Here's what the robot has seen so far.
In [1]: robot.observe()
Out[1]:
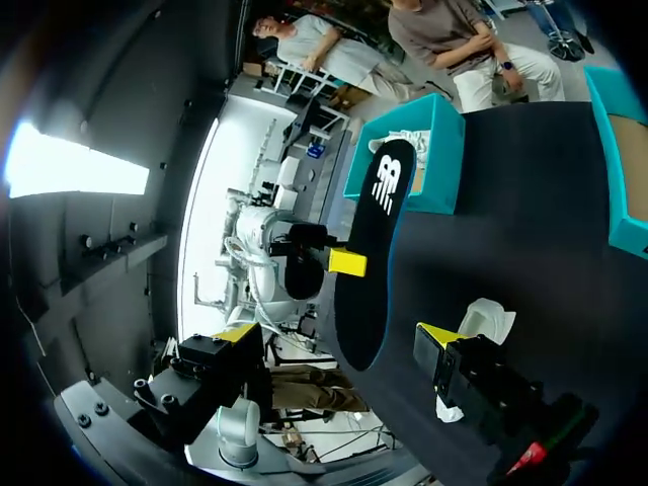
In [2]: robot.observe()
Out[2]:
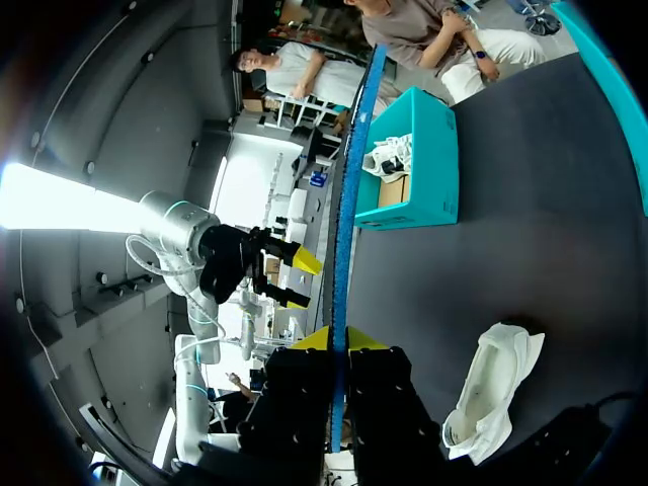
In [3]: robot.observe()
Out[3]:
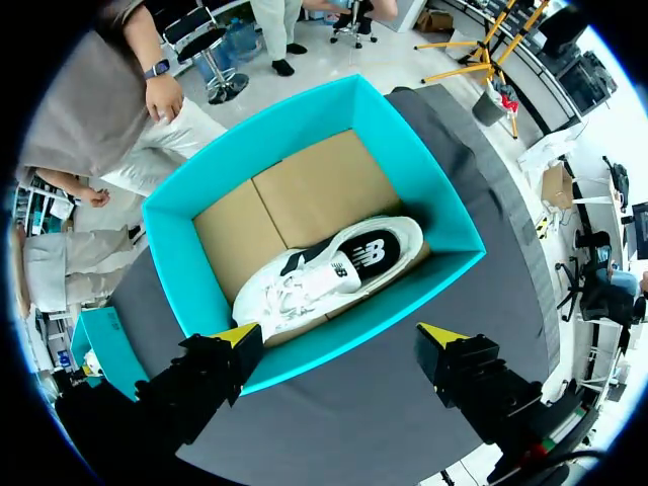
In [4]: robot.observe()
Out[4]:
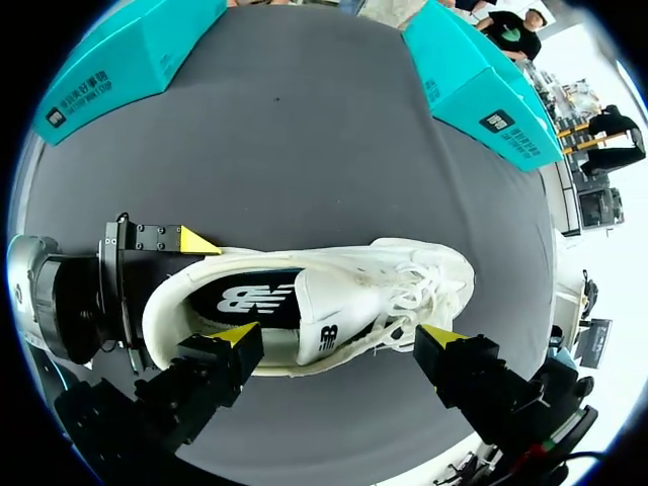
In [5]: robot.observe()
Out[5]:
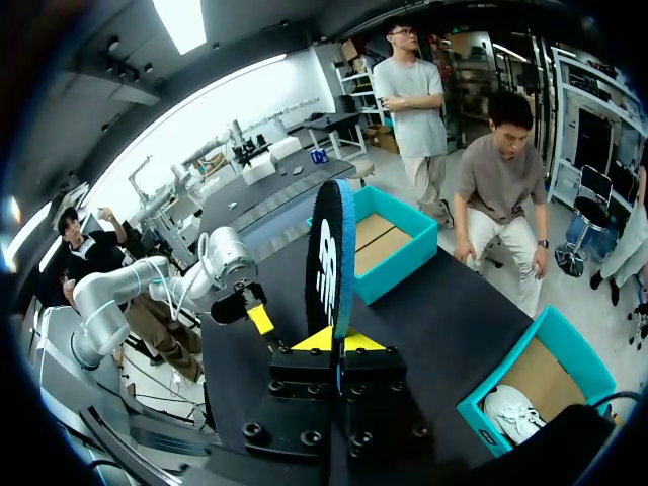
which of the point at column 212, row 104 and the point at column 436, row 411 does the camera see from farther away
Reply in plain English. The point at column 212, row 104.
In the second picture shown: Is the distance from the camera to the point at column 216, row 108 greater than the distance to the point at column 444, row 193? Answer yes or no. Yes
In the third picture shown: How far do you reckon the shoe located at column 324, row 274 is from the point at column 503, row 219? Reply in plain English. I get 40.8 cm.
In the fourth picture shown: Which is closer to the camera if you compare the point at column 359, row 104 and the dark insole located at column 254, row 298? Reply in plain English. That would be the dark insole located at column 254, row 298.
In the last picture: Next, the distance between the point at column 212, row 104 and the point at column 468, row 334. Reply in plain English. About 499.9 cm, straight-line.
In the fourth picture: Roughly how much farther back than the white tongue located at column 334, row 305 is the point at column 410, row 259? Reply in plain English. 5.8 cm, approximately.
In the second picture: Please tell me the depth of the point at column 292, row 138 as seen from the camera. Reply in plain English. I'd say 425.7 cm.
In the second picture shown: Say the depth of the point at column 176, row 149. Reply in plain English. I'd estimate 294.9 cm.
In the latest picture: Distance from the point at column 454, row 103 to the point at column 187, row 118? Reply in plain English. Just about 494.7 cm.
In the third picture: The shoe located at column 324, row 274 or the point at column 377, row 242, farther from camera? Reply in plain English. It would be the point at column 377, row 242.
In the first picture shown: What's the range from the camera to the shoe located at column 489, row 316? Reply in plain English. About 27.0 cm from the camera.
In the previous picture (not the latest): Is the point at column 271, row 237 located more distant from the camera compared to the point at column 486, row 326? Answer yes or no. No
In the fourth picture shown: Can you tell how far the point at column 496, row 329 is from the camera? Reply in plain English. The depth is 29.6 cm.
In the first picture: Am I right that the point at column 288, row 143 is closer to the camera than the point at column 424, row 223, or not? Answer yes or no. No
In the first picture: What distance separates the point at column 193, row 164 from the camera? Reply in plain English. I'd say 351.0 cm.
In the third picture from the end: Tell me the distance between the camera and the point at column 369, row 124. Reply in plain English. That's 29.6 cm.
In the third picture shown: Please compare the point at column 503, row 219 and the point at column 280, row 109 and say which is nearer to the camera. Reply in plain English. It's the point at column 280, row 109.
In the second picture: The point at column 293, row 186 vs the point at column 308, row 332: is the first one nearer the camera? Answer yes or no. No
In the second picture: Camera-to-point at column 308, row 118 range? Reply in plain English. It's roughly 416.7 cm from the lens.
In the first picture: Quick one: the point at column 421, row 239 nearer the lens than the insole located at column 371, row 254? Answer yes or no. No
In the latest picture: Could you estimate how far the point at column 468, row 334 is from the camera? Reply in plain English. Depth: 46.0 cm.
